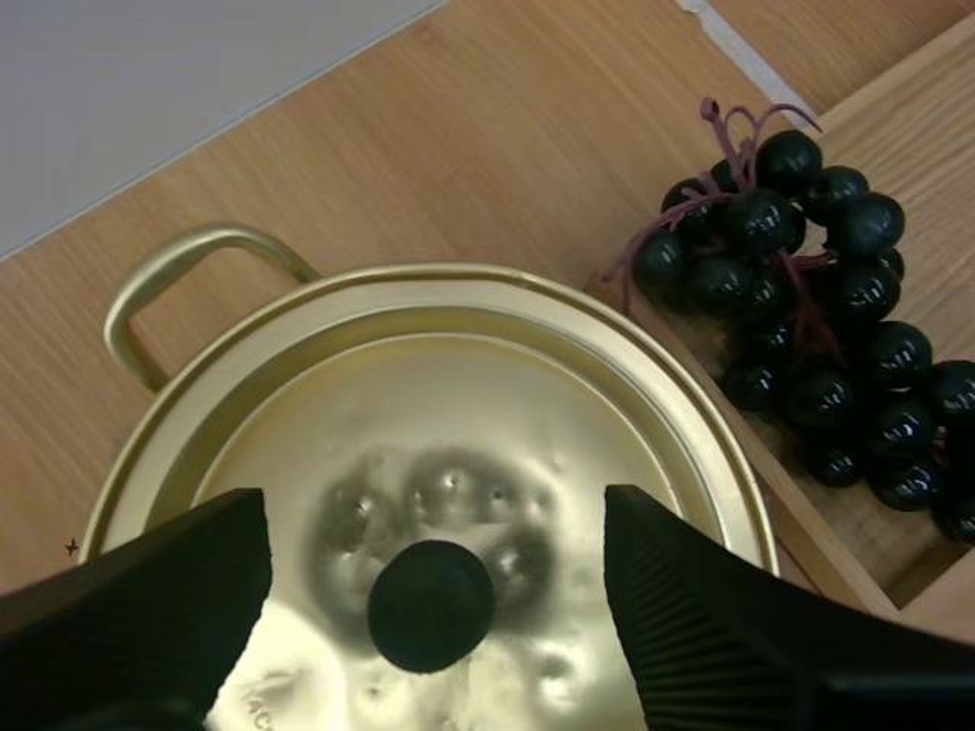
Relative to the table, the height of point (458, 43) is 0 millimetres.
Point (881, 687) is 172 millimetres above the table.
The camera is 224 millimetres above the table.
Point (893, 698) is 172 millimetres above the table.
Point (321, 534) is 72 millimetres above the table.
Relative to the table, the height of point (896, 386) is 53 millimetres.
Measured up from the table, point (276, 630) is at 71 millimetres.
